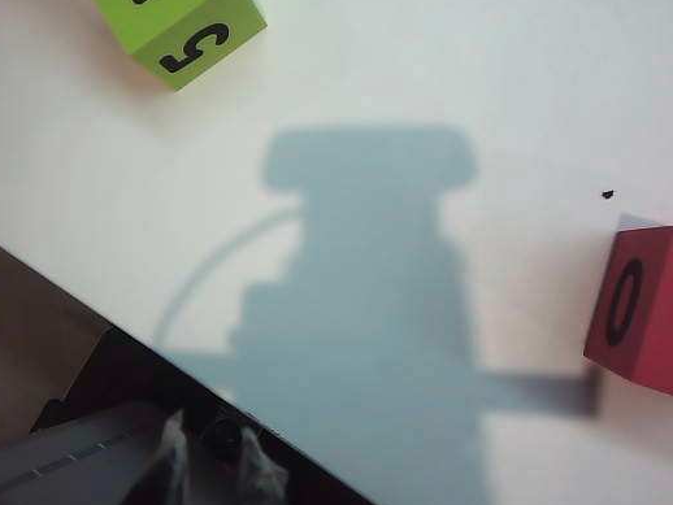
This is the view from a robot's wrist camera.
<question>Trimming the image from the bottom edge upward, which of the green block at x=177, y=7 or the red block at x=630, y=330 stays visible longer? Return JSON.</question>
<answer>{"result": "the green block"}</answer>
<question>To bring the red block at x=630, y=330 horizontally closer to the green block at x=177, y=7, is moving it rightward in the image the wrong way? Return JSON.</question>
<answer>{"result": "yes"}</answer>
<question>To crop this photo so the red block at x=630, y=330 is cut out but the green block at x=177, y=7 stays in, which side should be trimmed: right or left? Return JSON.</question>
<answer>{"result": "right"}</answer>
